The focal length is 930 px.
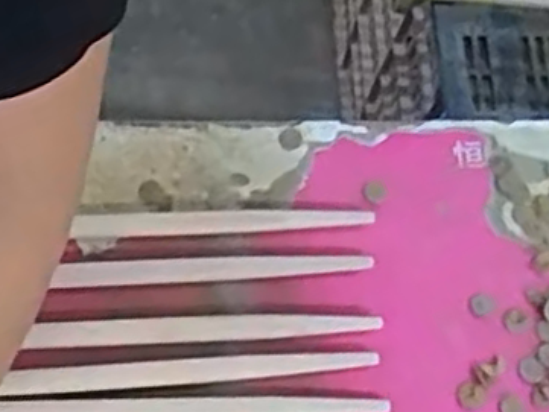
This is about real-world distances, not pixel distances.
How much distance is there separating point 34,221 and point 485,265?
206mm

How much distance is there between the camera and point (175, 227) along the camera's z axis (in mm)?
409

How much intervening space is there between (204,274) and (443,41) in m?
0.430

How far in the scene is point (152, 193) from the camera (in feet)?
1.366

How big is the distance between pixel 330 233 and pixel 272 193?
0.106 ft

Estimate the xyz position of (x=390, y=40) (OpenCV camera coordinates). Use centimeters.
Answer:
(11.6, -16.7, 95.9)

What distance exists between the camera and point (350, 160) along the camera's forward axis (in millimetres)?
432

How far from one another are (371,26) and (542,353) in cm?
66.0

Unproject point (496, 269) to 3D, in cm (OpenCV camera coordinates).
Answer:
(9.8, 2.9, 42.1)

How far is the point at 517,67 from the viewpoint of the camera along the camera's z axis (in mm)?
1228

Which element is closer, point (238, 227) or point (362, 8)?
point (238, 227)

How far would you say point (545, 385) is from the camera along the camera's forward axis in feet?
1.326

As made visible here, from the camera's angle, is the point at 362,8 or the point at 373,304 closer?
the point at 373,304

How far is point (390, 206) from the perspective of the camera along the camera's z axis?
16.67 inches

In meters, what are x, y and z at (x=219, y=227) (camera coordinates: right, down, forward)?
(-0.024, 0.009, 0.409)

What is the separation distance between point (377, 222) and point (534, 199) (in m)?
0.076

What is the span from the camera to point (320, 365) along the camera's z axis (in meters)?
0.394

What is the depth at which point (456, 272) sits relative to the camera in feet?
1.370

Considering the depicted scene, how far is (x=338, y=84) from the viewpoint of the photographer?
3.841 ft

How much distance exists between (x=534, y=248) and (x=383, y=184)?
73mm
